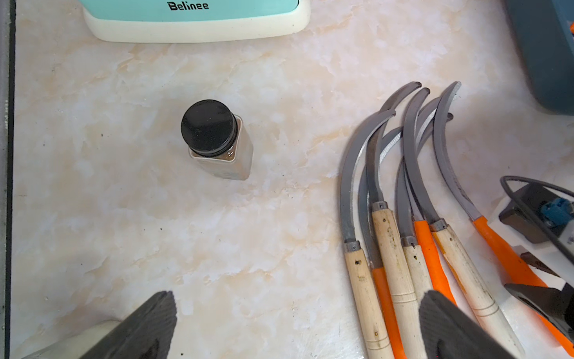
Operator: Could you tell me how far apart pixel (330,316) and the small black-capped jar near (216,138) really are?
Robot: 0.203 m
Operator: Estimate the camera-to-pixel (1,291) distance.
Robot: 0.321 m
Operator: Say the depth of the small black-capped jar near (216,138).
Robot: 0.206 m
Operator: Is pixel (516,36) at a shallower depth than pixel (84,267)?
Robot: nope
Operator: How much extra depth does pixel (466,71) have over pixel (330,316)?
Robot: 0.055 m
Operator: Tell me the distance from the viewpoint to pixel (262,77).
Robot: 0.328 m
